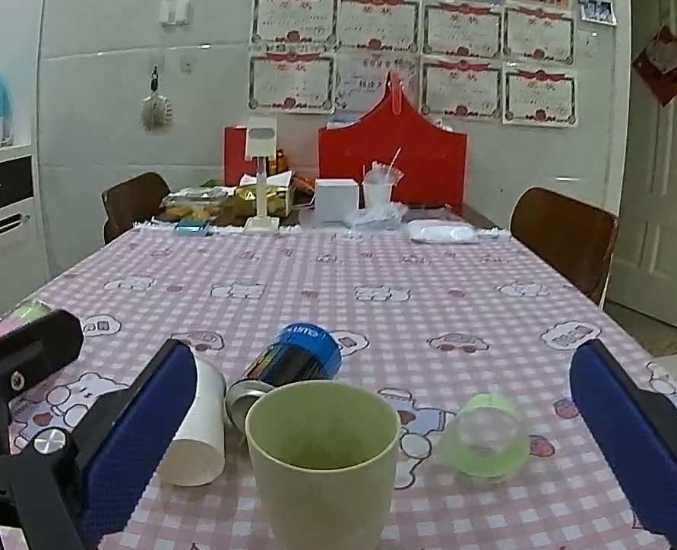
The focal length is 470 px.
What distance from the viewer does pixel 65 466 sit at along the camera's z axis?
70 millimetres

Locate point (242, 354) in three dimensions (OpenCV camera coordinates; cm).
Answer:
(-10.5, 8.8, 50.2)

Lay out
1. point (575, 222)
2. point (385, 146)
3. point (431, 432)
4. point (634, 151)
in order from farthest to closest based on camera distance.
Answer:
point (634, 151)
point (385, 146)
point (575, 222)
point (431, 432)

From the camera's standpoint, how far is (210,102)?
4.562 ft

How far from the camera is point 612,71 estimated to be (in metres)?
1.327

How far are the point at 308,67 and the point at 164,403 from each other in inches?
55.98

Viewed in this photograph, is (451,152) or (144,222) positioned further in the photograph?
(451,152)

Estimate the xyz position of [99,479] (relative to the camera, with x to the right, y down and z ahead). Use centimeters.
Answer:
(-4.4, 3.9, 7.2)

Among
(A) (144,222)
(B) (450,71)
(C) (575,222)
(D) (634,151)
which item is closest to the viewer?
(C) (575,222)

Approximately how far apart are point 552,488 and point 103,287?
0.641m

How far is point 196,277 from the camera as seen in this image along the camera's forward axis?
2.339 ft

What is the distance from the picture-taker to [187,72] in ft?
4.449

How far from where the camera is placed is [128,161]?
1.454 metres

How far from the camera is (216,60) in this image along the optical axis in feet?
4.412

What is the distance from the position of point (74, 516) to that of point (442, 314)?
577 millimetres

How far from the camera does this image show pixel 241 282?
701 millimetres

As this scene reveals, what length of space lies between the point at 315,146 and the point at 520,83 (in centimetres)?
70.4

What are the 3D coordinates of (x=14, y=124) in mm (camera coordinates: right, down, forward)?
(-1224, -500, 1374)

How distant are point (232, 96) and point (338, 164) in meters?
0.438

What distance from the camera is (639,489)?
7.4 cm

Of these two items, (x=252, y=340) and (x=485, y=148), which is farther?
(x=485, y=148)

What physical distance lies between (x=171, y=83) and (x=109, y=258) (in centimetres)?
84.3

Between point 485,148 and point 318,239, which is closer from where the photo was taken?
point 318,239
